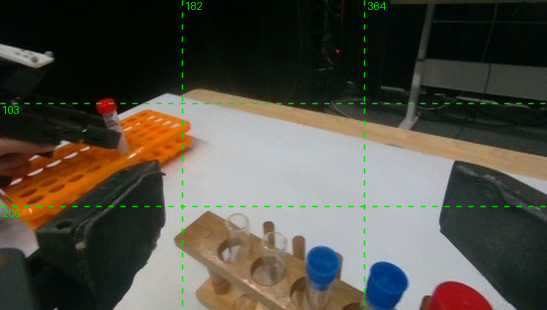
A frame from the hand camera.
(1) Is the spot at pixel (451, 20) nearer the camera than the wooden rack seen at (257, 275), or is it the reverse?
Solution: The wooden rack seen at (257, 275)
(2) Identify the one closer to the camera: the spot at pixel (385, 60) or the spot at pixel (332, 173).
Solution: The spot at pixel (332, 173)
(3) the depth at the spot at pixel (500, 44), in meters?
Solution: ~1.54 m
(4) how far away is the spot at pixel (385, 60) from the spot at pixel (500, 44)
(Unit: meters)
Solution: ~0.69 m
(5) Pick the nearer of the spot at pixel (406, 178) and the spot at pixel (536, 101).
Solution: The spot at pixel (406, 178)
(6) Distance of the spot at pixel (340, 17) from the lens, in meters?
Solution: ~2.01 m
